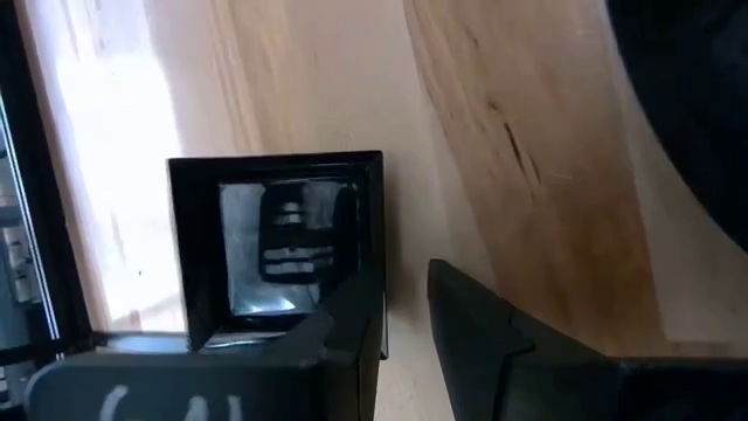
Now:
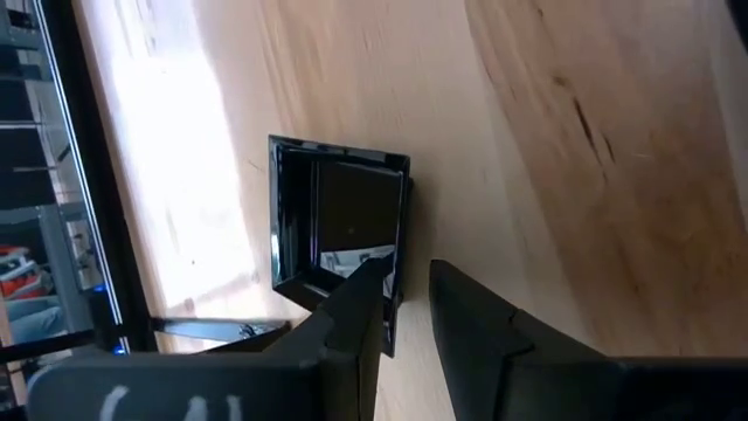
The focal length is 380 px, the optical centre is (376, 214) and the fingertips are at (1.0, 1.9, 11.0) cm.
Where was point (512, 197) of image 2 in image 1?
[452, 214]
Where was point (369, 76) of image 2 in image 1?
[319, 89]
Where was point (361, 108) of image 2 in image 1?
[311, 120]
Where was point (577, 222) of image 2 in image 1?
[509, 237]
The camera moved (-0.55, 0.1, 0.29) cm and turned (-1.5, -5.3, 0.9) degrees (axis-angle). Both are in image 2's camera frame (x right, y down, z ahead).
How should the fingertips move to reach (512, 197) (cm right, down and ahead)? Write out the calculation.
Match in image 1: (452, 214)
Lens distortion: small
Without the rotation = (452, 214) rotated by (1.5, 5.3, -0.9) degrees = (489, 202)
Parallax in x = 489 - 512 = -23 px
Pixels from centre = 489 - 376 = 113 px
Depth = (focal length * move right - pixels from centre * move ahead) / parallax = (380 * (-0.55) - 113 * 0.29) / (-23) = (-209 - 32.77) / (-23) = -241.77 / (-23) = 10.5 cm
Right of the camera = (x - centre x) * depth / focal length = (512 - 376) * 10.5 / 380 = 3.8 cm
Down from the camera = (y - centre y) * depth / focal length = (197 - 214) * 10.5 / 380 = -0.5 cm
From the fingertips = (right, down, depth) - fingertips = (3.8, -0.5, 10.5) - (1.0, 1.9, 11.0) = (2.8, -2.4, -0.5) cm
Between the fingers? no
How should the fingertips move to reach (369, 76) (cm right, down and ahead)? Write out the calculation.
Match in image 1: (319, 89)
Lens distortion: small
Without the rotation = (319, 89) rotated by (1.5, 5.3, -0.9) degrees = (352, 80)
Parallax in x = 352 - 369 = -17 px
Pixels from centre = 352 - 376 = -24 px
Depth = (focal length * move right - pixels from centre * move ahead) / parallax = (380 * (-0.55) - (-24) * 0.29) / (-17) = (-209 - (-6.96)) / (-17) = -202.04 / (-17) = 11.9 cm
Right of the camera = (x - centre x) * depth / focal length = (369 - 376) * 11.9 / 380 = -0.2 cm
Down from the camera = (y - centre y) * depth / focal length = (76 - 214) * 11.9 / 380 = -4.3 cm
From the fingertips = (right, down, depth) - fingertips = (-0.2, -4.3, 11.9) - (1.0, 1.9, 11.0) = (-1.2, -6.2, 0.9) cm
Between the fingers? no
